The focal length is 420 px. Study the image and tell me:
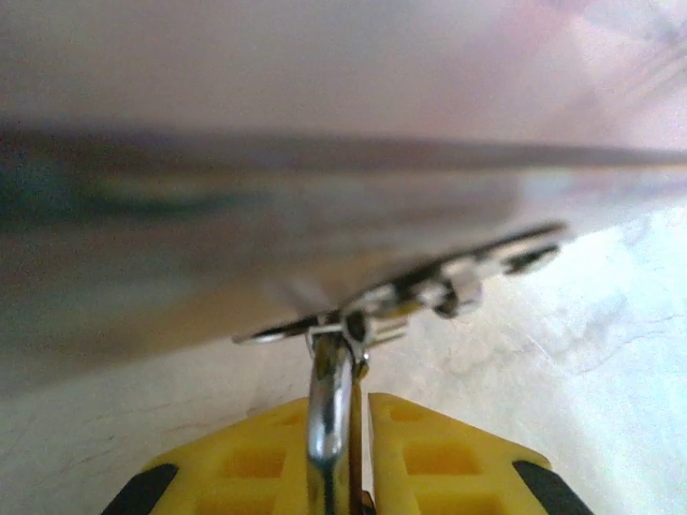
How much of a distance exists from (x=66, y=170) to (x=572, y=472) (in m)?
0.190

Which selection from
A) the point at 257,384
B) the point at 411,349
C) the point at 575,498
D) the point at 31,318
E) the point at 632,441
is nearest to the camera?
the point at 575,498

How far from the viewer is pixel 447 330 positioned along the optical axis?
0.140m

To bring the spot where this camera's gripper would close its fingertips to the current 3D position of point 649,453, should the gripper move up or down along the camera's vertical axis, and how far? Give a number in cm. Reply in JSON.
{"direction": "down", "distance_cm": 5.7}

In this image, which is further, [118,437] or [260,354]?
[260,354]

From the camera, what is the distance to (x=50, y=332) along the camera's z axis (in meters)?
0.080

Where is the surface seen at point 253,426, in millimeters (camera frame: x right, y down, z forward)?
(-15, 30, 75)

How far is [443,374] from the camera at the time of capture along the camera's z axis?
0.439 feet

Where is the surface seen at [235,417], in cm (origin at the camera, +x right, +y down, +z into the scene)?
(-2.3, 3.6, 9.4)

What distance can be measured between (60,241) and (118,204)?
0.013m

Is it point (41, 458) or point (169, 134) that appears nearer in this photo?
point (41, 458)

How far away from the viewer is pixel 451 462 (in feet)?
0.235

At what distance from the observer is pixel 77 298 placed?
8.3cm

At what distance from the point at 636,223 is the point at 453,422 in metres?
0.263

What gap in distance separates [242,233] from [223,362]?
3.1 centimetres

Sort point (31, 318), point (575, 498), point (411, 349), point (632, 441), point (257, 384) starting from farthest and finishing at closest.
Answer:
point (632, 441) → point (411, 349) → point (257, 384) → point (31, 318) → point (575, 498)

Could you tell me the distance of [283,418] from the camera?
0.079 metres

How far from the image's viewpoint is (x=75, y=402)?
7.8 cm

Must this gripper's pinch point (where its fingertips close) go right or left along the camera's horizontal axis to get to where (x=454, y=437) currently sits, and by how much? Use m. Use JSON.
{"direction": "right", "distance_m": 0.019}

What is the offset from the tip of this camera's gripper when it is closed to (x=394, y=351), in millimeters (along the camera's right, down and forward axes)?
(16, -8, 32)

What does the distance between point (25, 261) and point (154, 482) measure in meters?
0.049

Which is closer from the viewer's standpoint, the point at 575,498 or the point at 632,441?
the point at 575,498

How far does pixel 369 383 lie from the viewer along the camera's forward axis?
0.117 m

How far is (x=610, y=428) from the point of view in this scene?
18.3cm

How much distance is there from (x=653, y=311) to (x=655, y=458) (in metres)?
0.087

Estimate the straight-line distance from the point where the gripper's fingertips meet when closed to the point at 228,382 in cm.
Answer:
2.7

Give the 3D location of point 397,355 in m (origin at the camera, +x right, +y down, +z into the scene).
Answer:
(0.018, 0.029, 0.125)
